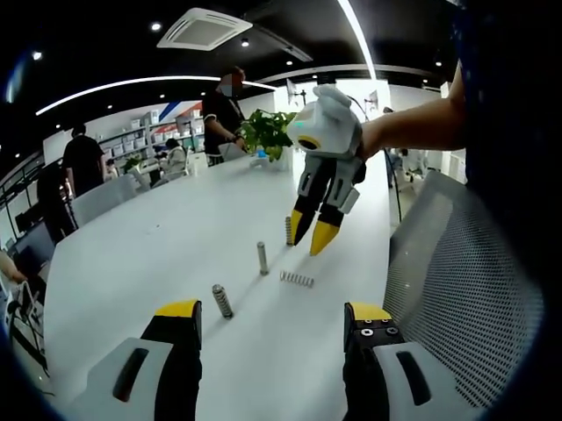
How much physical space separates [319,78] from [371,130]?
579.2cm

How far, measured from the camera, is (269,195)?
0.628m

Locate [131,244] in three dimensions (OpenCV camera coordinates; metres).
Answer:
(-0.418, 0.075, 0.408)

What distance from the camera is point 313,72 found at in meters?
3.983

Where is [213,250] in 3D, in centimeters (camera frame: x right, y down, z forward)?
(-13.2, 6.8, 36.7)

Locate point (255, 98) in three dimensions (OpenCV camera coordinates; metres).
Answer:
(-0.737, -3.964, 5.235)

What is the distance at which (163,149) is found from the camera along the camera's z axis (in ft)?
13.691

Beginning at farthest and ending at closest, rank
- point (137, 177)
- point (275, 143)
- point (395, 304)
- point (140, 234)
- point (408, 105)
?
point (408, 105) → point (137, 177) → point (275, 143) → point (140, 234) → point (395, 304)

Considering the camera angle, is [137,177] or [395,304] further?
[137,177]

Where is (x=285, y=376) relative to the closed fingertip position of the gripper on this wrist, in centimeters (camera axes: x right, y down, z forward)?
(0.6, 11.0, 2.8)

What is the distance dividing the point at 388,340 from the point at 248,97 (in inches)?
263.16

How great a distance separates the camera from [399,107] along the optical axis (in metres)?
3.520

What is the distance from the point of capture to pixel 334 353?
163 millimetres

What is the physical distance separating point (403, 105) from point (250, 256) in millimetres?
5534

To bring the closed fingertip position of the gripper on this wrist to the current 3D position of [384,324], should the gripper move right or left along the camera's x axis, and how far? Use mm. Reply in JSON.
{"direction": "right", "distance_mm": 52}

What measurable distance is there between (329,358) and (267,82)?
651.0 centimetres

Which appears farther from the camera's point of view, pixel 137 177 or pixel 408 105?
pixel 408 105

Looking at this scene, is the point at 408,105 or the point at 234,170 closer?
the point at 234,170

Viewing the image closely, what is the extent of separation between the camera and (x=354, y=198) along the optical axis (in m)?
0.210

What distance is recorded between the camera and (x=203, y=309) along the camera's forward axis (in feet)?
0.767

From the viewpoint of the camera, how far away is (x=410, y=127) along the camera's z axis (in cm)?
21.4

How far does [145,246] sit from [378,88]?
5.750 metres

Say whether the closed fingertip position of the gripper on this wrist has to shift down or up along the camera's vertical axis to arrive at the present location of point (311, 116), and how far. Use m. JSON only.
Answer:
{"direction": "up", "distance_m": 0.167}

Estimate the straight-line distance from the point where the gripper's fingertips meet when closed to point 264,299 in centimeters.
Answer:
14.8

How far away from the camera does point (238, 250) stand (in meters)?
0.361

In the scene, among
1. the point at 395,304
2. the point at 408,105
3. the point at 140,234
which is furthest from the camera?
the point at 408,105

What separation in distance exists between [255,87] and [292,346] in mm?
6585
